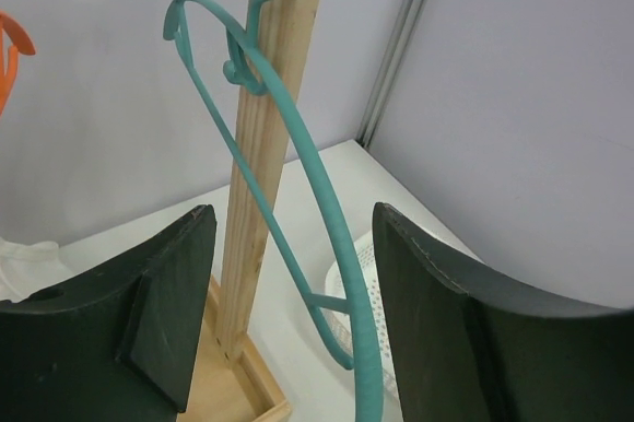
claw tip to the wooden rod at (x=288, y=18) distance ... 12.8 centimeters
